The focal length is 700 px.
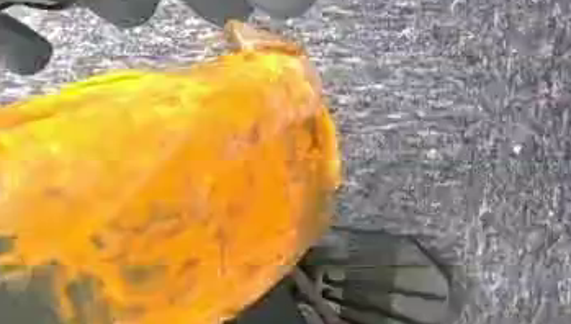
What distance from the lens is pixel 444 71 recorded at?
0.56m

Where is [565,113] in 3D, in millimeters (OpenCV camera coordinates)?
(190, -32, 542)

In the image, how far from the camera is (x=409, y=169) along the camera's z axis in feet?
1.88

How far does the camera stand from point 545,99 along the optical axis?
1.787 ft

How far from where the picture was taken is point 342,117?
1.909 feet

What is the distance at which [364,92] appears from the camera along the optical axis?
57.7 centimetres

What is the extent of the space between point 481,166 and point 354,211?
3.90 inches

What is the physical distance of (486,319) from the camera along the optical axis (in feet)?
1.85

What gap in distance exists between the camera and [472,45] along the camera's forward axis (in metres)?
0.56

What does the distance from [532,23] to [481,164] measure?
4.06 inches

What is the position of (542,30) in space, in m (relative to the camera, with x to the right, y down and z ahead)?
(0.174, -0.090, 0.542)

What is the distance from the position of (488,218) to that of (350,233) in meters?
0.10

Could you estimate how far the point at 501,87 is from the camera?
55.2 centimetres

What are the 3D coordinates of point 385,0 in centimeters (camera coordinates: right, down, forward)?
(7.1, -12.1, 56.7)

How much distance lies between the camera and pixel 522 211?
0.55 meters
